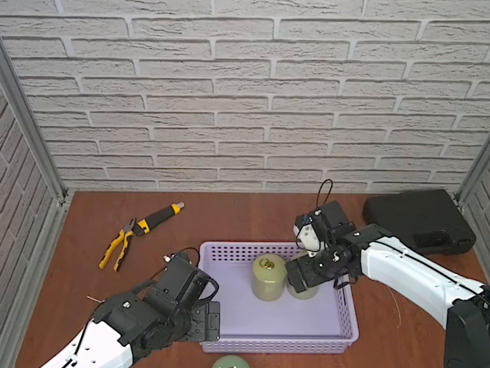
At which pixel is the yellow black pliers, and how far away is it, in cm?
(126, 232), 111.4 cm
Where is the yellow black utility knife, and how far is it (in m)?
(143, 226), 1.128 m
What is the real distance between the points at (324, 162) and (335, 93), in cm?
21.4
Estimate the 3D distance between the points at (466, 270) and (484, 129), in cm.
36.9
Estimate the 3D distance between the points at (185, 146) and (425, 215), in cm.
66.4
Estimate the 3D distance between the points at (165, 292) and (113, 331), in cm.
9.8
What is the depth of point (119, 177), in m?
1.224
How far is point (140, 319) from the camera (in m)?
0.530
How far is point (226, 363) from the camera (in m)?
0.824
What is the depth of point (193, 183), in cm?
125.3
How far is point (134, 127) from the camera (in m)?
1.103
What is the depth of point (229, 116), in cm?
106.7
